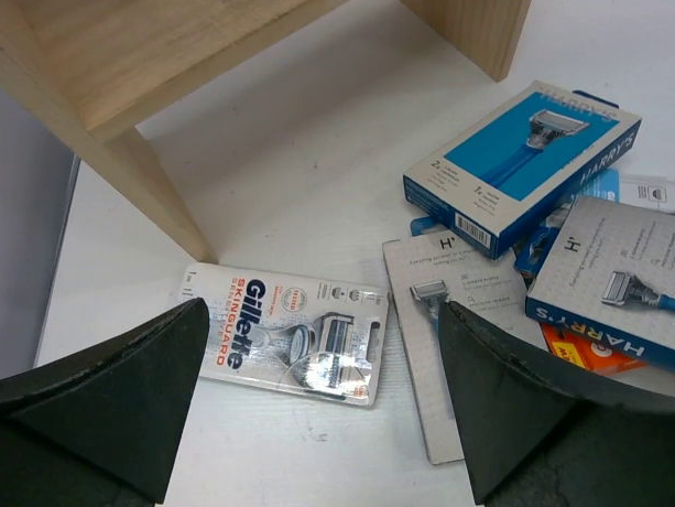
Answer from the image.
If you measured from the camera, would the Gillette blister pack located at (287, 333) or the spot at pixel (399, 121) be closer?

Gillette blister pack located at (287, 333)

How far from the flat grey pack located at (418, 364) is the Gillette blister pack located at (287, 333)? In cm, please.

11.8

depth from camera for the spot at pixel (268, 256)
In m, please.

0.444

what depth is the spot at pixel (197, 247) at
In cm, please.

40.6

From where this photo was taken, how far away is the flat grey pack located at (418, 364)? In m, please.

0.351

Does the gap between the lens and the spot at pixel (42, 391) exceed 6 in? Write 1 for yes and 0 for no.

0

